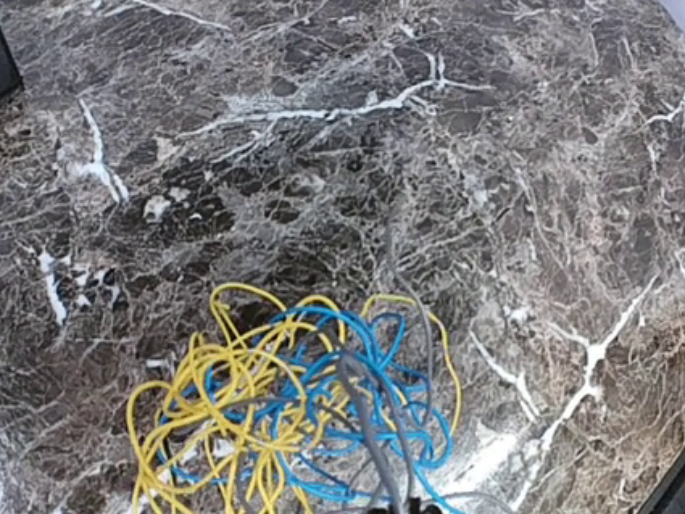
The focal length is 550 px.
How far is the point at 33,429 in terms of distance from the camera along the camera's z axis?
0.23 meters

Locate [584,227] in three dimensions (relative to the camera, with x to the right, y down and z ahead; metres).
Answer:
(0.175, -0.020, 0.374)

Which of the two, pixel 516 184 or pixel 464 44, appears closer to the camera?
pixel 516 184

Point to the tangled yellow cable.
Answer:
[197,443]

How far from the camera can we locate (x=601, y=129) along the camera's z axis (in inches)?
16.35

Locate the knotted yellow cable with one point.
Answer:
[210, 382]

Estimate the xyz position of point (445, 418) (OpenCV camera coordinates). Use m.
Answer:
(0.057, 0.091, 0.299)

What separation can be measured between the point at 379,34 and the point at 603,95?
8.32 inches

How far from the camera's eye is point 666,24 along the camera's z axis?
52.0 centimetres

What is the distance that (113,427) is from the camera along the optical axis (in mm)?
247

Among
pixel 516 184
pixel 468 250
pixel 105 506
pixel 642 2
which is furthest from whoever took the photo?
pixel 642 2

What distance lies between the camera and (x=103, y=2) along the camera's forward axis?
31.3 centimetres

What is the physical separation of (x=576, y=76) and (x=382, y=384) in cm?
31.7

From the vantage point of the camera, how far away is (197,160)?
0.30 metres

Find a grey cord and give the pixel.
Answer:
(389, 474)

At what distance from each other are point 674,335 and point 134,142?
0.40 meters

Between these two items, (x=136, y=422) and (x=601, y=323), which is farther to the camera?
(x=601, y=323)

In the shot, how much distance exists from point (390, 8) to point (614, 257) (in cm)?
25.0

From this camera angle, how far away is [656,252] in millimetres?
393

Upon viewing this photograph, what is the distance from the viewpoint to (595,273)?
365mm
